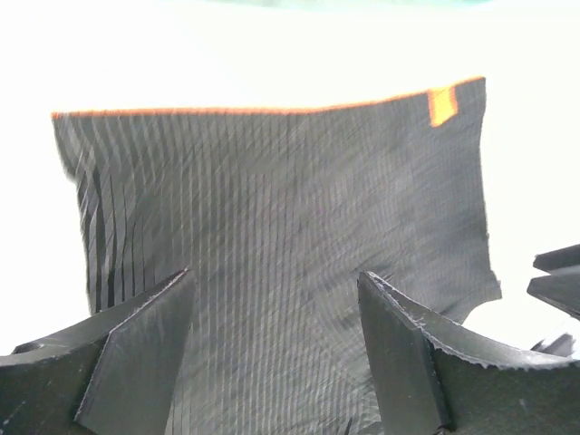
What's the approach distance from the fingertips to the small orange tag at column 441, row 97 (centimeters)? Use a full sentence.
The forward distance from the fingertips along the approach axis to the small orange tag at column 441, row 97 is 19.6 cm.
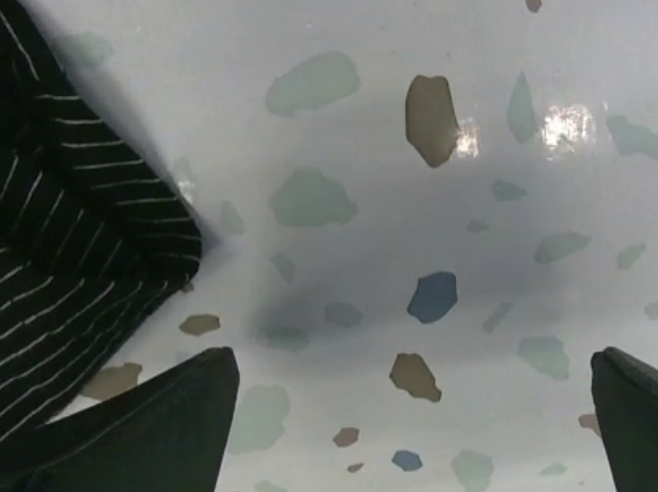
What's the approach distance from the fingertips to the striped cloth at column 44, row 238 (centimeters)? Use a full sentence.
The forward distance from the fingertips along the approach axis to the striped cloth at column 44, row 238 is 1.3 cm.
